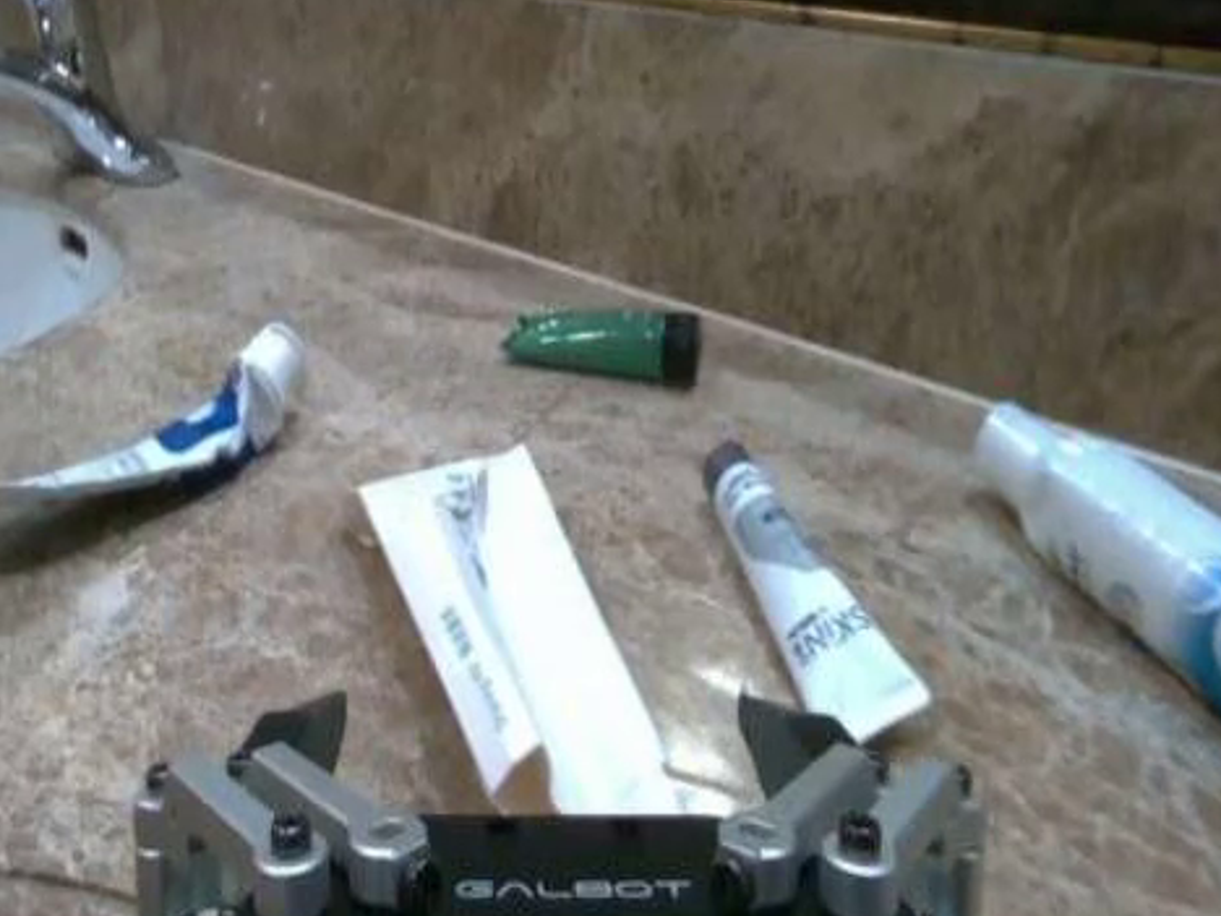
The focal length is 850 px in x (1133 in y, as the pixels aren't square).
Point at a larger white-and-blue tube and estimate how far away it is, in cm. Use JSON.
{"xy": [1170, 585], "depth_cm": 27.2}
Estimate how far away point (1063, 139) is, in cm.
37.1
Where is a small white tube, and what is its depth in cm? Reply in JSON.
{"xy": [804, 617], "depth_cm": 28.1}
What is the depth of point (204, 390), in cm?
42.2
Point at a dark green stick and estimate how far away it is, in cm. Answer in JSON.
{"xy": [601, 345], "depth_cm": 43.1}
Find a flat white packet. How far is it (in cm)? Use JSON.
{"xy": [507, 627], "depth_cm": 27.3}
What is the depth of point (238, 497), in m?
0.352
